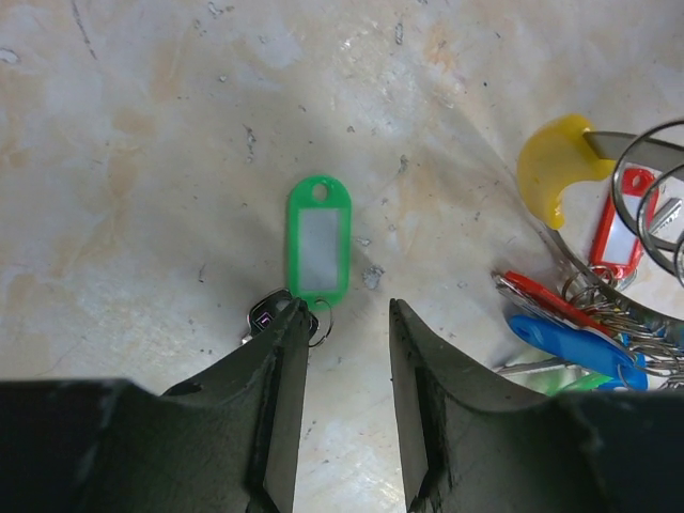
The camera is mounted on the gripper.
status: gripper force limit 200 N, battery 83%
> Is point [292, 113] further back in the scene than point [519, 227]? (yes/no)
no
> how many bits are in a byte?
eight bits
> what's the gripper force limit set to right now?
the gripper force limit is 200 N.
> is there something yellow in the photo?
yes, there's a yellow piece on the right side.
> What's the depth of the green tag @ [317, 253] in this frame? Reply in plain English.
Maybe 15.2 cm.
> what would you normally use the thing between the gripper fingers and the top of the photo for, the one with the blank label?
it's a key tag, used for labelling keys so you know what they open.
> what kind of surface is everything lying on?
it's a pale, stone-like surface with brownish patches and small chips or marks.
